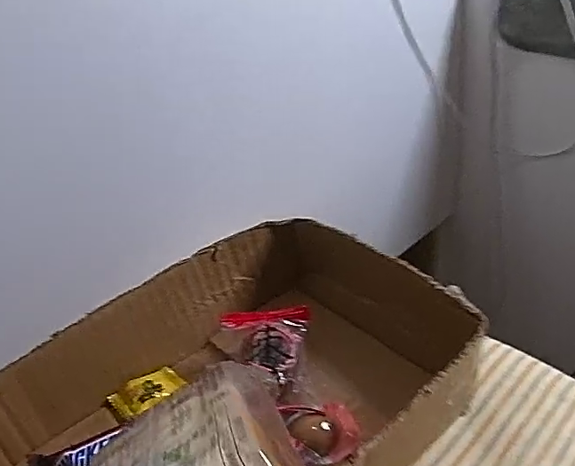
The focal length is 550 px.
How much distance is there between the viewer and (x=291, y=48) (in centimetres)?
42.7

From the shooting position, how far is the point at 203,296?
0.349 metres

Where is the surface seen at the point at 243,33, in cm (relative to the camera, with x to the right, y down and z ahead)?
(-3.4, -14.9, 38.8)

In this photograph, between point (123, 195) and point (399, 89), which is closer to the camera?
point (123, 195)

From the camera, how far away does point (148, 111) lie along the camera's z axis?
0.356 m

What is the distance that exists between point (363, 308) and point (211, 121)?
175 mm

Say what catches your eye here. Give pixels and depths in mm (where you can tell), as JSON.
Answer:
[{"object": "red-tied packet", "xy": [270, 341], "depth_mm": 299}, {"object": "yellow sweet", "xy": [143, 391]}, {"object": "shallow cardboard box", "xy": [8, 394], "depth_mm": 274}]

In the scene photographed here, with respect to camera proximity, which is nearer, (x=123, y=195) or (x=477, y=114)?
(x=123, y=195)

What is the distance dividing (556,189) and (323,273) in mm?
362

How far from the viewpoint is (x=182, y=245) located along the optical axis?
0.413 metres

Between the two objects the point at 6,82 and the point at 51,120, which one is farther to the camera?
the point at 51,120

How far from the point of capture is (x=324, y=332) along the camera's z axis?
1.150 ft

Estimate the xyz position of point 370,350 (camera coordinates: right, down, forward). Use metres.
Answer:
(0.051, 0.072, 0.332)

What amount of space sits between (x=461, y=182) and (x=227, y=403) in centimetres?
55.1

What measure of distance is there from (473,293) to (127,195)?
52.7cm

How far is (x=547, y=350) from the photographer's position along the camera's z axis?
26.00 inches

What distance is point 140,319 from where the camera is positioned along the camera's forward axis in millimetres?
323

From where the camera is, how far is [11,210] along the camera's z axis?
30.4 cm
